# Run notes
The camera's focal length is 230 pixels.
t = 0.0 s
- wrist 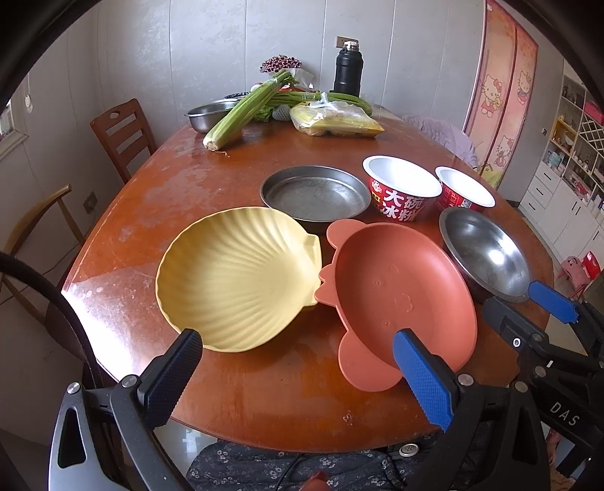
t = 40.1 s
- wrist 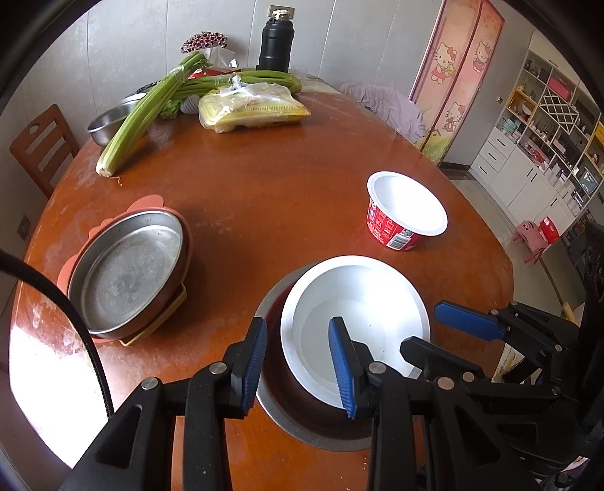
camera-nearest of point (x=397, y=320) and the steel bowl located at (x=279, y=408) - the steel bowl located at (x=279, y=408)
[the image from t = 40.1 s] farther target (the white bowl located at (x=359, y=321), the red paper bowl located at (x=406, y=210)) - the red paper bowl
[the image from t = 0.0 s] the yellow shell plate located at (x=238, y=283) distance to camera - 8 inches
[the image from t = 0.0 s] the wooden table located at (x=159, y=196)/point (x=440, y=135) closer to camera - the wooden table located at (x=159, y=196)
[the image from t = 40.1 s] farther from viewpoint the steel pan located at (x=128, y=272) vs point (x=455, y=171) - point (x=455, y=171)
